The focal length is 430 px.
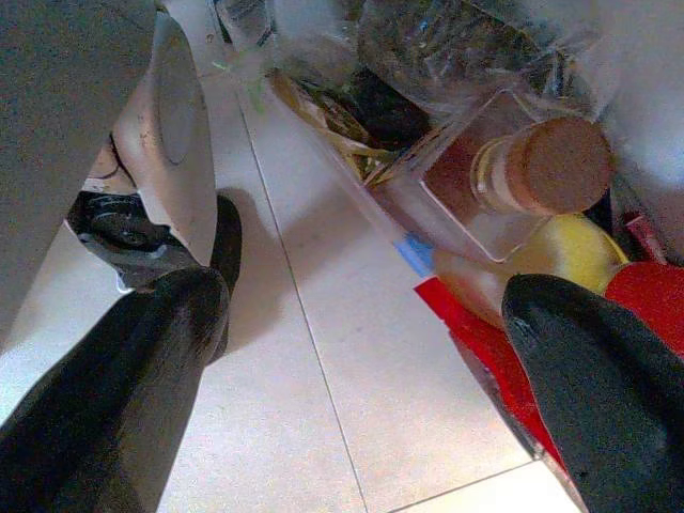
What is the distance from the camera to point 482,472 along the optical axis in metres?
0.57

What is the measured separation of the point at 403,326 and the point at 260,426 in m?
0.23

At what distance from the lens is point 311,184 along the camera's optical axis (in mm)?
556

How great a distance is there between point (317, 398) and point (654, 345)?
527 mm

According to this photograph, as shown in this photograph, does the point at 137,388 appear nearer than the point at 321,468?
Yes

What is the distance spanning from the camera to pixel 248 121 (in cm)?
53.2

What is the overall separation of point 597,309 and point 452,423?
1.778ft

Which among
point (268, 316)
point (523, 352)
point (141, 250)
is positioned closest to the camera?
point (523, 352)

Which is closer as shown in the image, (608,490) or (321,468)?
(608,490)

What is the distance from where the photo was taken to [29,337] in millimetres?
537

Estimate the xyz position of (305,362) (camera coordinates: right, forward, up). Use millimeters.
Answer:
(-46, 556, -142)

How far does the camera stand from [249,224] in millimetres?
557

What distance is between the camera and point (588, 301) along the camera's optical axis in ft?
0.26

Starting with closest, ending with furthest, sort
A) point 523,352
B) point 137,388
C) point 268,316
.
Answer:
point 137,388 < point 523,352 < point 268,316

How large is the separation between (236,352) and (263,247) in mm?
137

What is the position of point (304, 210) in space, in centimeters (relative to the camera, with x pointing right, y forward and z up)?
(-4.8, 55.7, 5.4)

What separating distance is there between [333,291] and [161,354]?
1.616 ft

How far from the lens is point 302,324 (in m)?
0.56

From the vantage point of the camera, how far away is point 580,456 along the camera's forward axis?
77mm

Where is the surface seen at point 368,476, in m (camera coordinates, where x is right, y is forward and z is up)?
(0.035, 0.569, -0.294)

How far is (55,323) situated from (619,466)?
2.028 ft

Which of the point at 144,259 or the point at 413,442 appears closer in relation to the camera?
the point at 144,259

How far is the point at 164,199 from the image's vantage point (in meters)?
0.23
